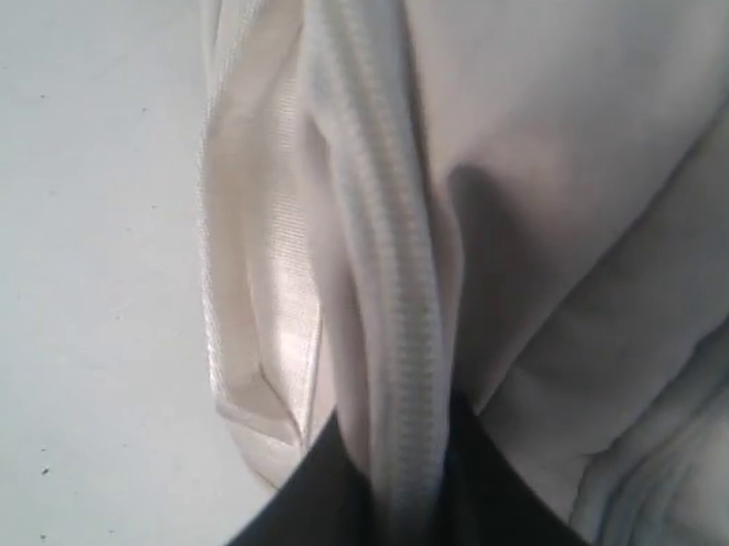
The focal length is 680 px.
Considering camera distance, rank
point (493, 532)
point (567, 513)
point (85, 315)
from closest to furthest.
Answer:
point (493, 532), point (567, 513), point (85, 315)

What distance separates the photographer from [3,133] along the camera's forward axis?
198 millimetres

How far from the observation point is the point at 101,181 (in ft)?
0.646

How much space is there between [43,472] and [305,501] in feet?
0.656

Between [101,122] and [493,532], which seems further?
[101,122]

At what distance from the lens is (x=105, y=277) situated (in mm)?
210

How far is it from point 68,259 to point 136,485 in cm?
9.2

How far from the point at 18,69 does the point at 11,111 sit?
0.038 ft

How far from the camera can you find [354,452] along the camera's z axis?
0.310 feet

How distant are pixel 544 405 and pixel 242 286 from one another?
0.278ft

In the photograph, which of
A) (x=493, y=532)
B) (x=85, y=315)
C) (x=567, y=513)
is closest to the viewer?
(x=493, y=532)

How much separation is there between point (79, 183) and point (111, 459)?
0.346ft

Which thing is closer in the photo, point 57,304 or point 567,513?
point 567,513

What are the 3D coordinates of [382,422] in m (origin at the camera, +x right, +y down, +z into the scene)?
(0.002, 0.020, 0.092)

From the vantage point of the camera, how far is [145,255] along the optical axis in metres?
0.204

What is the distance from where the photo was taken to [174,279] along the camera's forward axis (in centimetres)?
20.6

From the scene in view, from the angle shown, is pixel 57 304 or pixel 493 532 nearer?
pixel 493 532

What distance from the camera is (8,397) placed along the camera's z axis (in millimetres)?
239

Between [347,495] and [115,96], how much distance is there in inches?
5.78

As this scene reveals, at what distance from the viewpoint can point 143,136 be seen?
0.635 ft

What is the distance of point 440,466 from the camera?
95mm

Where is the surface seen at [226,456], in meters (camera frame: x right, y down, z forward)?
(-0.046, 0.061, 0.230)

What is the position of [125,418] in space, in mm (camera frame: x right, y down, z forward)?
(-82, 50, 238)
